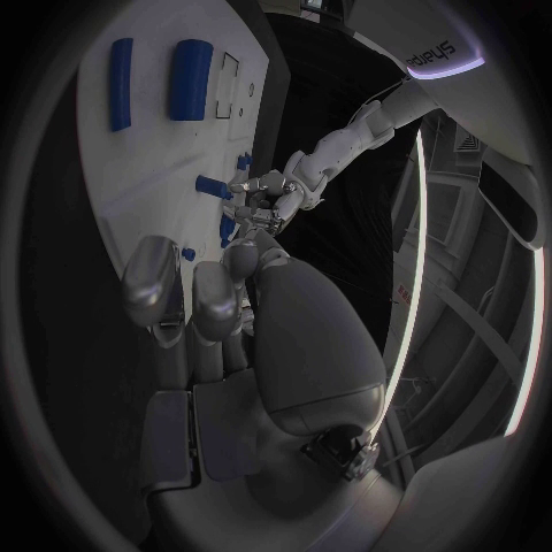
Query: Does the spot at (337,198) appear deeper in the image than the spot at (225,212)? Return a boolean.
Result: true
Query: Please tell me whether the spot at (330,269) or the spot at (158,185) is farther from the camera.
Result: The spot at (330,269) is further.
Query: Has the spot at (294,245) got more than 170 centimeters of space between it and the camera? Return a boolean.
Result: false
